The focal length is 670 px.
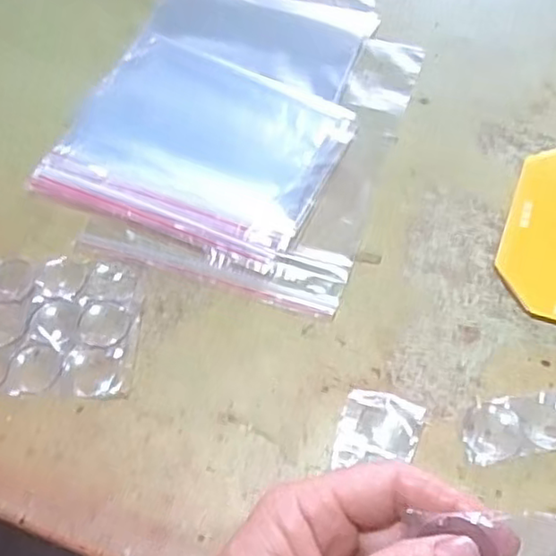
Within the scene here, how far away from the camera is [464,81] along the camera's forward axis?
0.483 meters

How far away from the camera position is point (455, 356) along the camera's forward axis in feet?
1.189

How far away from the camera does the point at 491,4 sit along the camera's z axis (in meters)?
0.532

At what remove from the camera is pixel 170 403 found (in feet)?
1.167

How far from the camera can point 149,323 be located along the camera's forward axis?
38.5 centimetres

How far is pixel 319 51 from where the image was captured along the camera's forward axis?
0.503m

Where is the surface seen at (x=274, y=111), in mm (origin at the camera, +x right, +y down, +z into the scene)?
(-3, -116, 464)

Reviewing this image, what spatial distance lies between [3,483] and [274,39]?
36.4 cm

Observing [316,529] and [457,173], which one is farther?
[457,173]

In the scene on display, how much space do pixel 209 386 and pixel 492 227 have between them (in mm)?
198

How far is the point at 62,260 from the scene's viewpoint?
41.0 centimetres

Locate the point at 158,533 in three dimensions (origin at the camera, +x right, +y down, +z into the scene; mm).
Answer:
(-57, 122, 317)

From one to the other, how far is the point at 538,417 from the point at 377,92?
25.5 cm

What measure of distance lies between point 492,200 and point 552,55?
0.152 m

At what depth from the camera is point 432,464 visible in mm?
331

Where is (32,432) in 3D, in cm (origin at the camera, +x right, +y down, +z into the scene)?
(-12.9, 8.2, 35.0)

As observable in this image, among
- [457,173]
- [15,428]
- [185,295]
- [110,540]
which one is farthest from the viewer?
[457,173]

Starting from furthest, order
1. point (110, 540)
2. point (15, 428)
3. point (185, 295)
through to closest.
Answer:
point (185, 295) > point (15, 428) > point (110, 540)

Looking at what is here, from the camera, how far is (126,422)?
0.351 meters

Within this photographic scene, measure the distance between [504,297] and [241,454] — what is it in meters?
0.173

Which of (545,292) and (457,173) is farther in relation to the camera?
(457,173)

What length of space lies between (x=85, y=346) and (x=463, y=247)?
9.05 inches

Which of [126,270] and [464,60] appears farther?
[464,60]
